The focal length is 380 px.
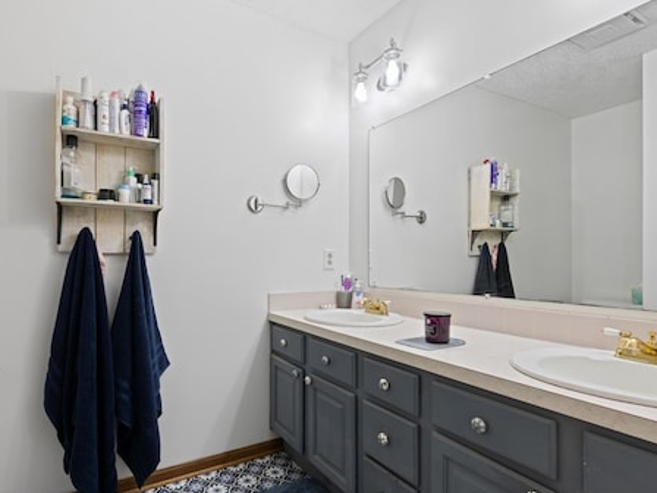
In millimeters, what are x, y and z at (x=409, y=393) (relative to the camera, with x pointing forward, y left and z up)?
(1268, -261, -492)

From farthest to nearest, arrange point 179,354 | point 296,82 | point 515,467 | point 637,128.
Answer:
point 296,82
point 179,354
point 637,128
point 515,467

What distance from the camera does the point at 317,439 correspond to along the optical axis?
170cm

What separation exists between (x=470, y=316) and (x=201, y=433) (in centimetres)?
146

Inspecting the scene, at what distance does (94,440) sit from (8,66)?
5.16 feet

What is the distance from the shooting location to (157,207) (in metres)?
1.62

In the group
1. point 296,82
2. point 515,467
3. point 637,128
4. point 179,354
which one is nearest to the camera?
point 515,467

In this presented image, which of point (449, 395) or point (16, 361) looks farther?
point (16, 361)

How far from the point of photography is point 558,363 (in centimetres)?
122

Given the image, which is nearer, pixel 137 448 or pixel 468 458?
pixel 468 458

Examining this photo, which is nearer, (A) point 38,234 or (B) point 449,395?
(B) point 449,395

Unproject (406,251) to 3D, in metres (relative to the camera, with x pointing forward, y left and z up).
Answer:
(2.14, -0.41, -0.03)

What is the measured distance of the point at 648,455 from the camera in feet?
2.55

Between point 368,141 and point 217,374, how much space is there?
1617 millimetres

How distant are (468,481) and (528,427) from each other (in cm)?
27

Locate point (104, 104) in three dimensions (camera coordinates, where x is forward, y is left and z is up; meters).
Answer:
(1.53, 0.96, 0.60)

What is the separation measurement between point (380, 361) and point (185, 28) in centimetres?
186

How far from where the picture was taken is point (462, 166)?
1862mm

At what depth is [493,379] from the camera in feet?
3.35

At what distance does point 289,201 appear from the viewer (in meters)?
2.21

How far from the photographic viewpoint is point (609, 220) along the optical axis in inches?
55.4

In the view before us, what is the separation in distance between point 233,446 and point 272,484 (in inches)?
12.1

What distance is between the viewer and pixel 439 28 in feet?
6.47
